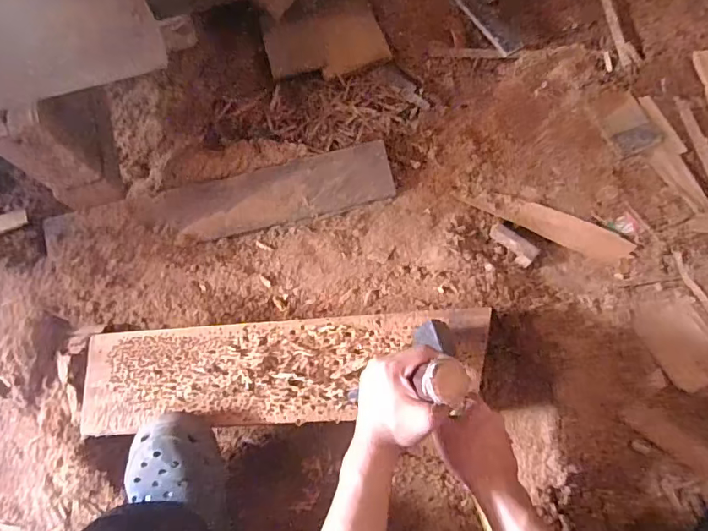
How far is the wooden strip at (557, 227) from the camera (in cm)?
69.4
